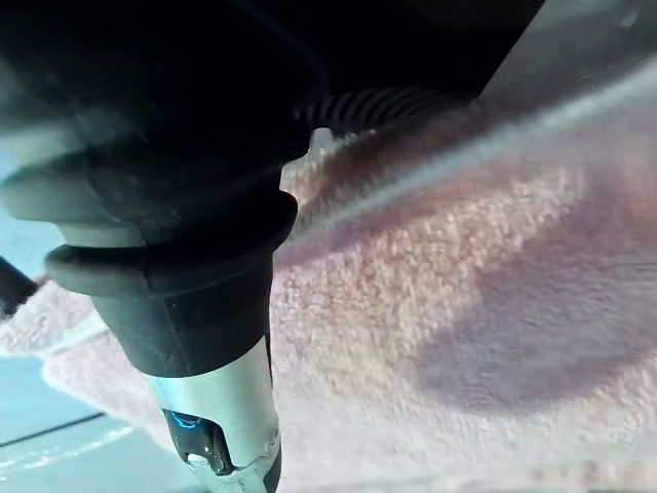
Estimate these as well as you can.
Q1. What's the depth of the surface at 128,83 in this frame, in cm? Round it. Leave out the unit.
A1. 4

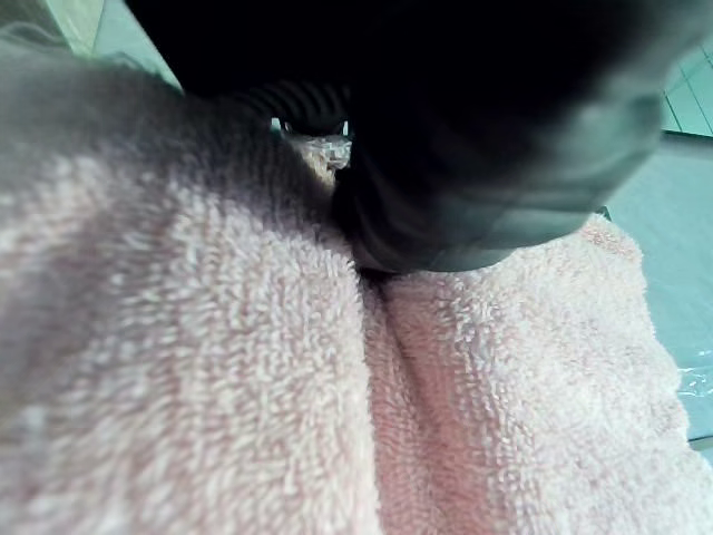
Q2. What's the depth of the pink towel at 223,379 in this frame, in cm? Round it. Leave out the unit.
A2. 6

